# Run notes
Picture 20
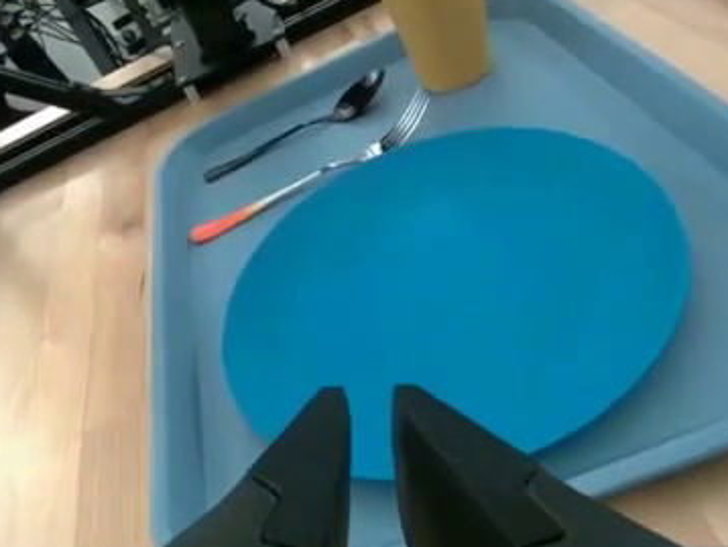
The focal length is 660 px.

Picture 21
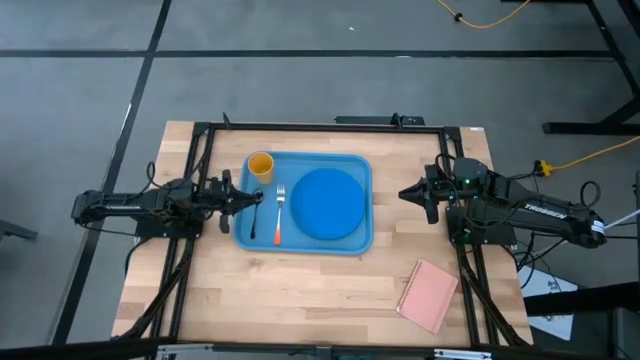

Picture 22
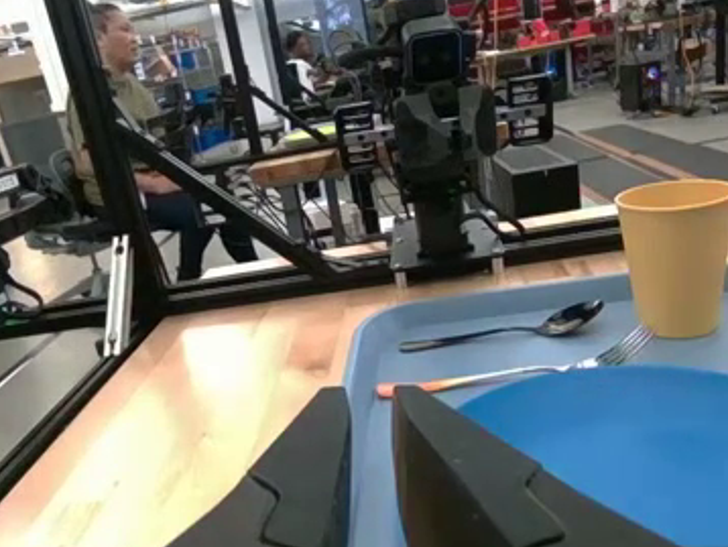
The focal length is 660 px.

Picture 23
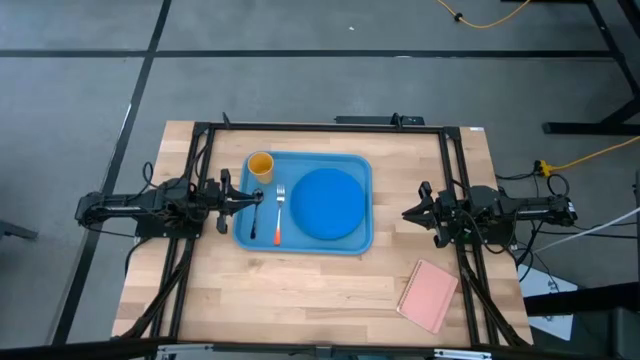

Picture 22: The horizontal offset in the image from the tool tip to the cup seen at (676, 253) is 245 mm right.
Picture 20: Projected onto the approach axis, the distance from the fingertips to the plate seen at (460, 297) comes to 243 mm.
